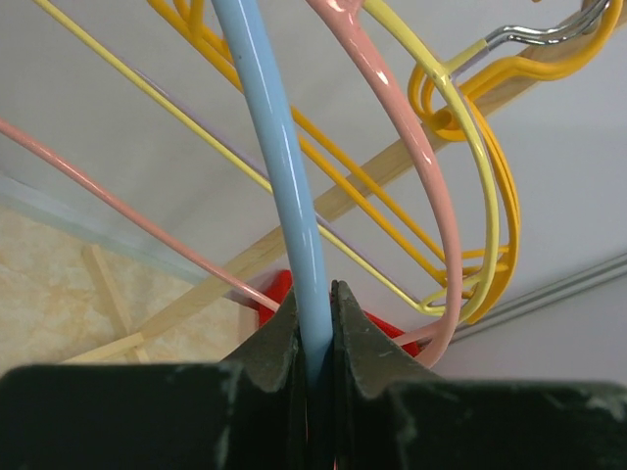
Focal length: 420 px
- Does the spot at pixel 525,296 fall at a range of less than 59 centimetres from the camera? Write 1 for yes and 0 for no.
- 0
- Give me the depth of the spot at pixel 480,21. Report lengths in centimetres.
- about 43.8 centimetres
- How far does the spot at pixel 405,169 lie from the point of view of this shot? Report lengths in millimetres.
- about 338 millimetres
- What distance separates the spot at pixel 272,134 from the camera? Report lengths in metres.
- about 0.084 metres
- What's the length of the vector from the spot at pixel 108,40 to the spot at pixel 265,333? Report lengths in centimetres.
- about 42.3 centimetres
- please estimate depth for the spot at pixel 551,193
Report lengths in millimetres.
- about 636 millimetres
